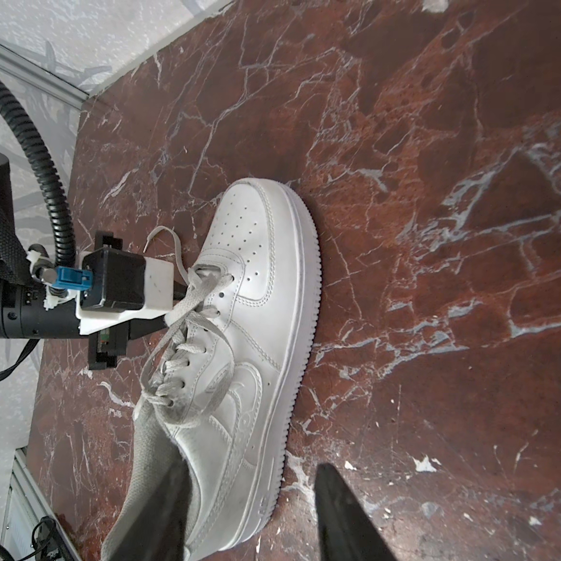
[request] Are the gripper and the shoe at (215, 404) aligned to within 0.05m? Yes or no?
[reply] No.
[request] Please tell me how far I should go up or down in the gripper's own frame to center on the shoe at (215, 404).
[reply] 0.065m down.
